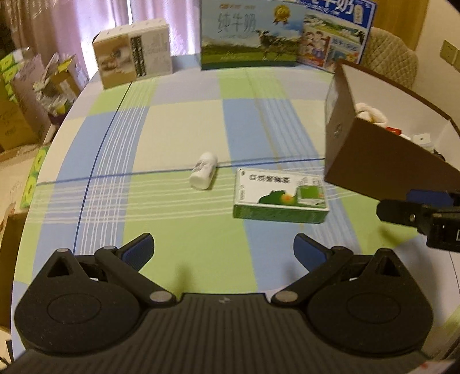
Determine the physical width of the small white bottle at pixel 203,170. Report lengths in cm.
approximately 2.7 centimeters

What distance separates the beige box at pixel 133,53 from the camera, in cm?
approximately 39.4 centimeters

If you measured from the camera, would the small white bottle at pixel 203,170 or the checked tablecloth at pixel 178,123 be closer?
the small white bottle

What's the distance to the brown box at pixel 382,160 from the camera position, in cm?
approximately 22.2 centimeters

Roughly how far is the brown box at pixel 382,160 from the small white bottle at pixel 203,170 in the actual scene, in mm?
approximately 237 millimeters

